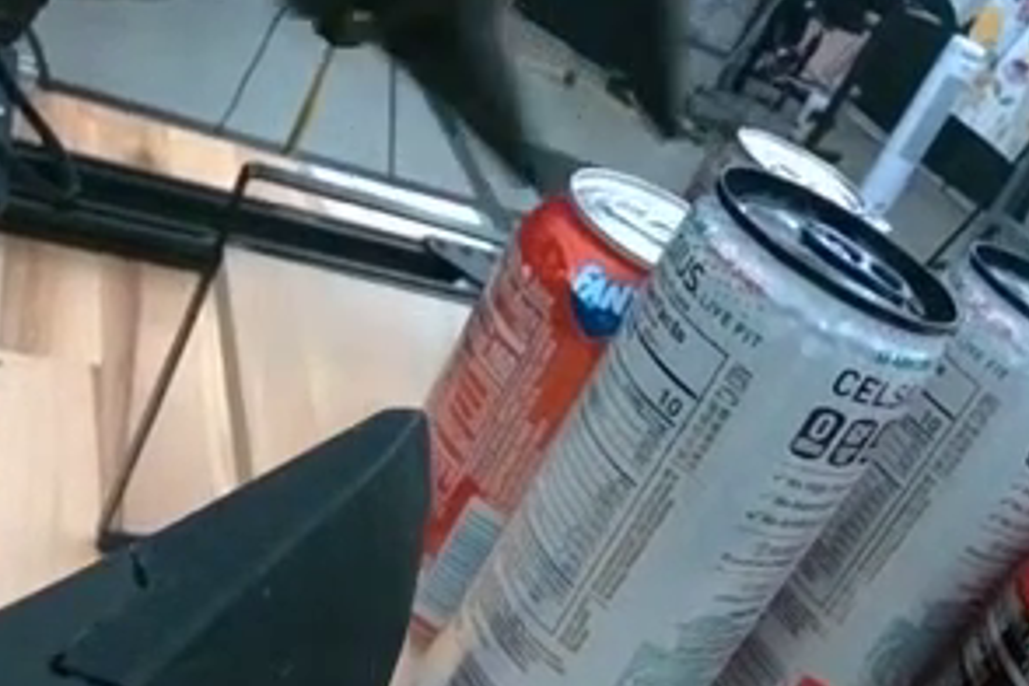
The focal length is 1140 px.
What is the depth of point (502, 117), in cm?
37.9
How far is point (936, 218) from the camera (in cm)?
501.7
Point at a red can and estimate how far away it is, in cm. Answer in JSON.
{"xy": [593, 239], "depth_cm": 26.3}
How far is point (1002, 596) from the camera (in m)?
0.256
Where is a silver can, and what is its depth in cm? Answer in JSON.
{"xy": [778, 348], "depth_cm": 20.1}
